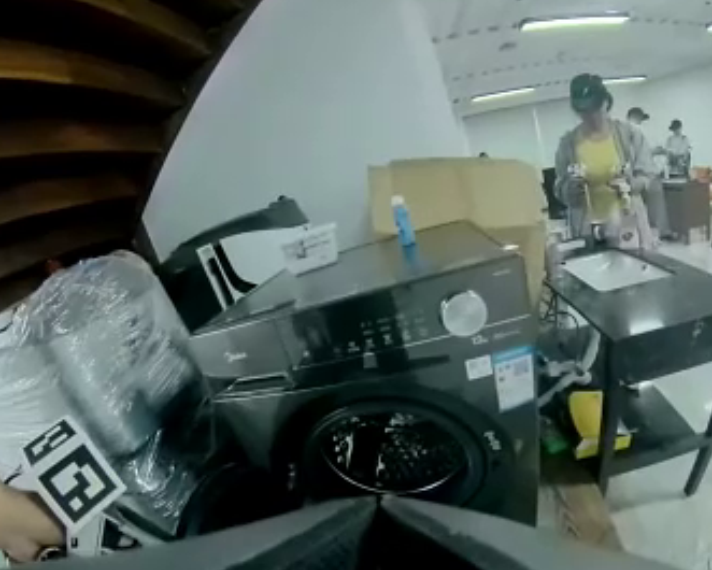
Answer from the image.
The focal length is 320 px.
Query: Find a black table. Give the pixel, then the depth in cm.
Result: column 648, row 321, 61.4 cm
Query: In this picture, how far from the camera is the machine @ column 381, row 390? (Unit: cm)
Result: 49.7
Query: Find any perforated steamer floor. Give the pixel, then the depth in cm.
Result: Perforated steamer floor not found.
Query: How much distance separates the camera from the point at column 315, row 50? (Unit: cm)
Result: 145.2
